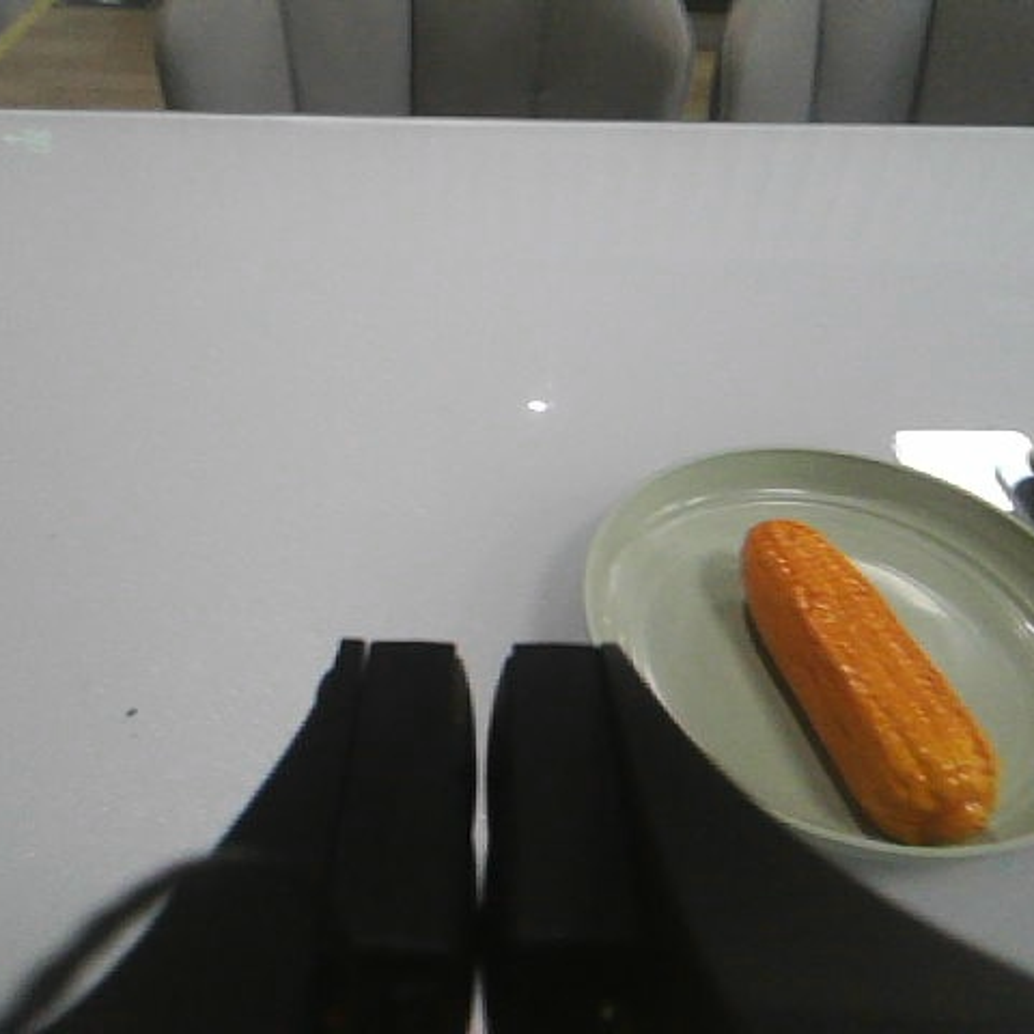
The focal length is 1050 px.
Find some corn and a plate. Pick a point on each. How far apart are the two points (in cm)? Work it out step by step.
Corn: at (916, 759), depth ≈ 32.8 cm
Plate: at (1026, 640), depth ≈ 41.0 cm
Gap in the image plane ≈ 7.9 cm
Depth gap = 41.0 - 32.8 = 8.2 cm
Total distance = sqrt(gap in the image plane^2 + depth gap^2) = sqrt(7.9^2 + 8.2^2) = 11.4 cm
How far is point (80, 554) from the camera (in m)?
0.445
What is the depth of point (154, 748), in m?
0.373
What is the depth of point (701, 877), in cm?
7.2
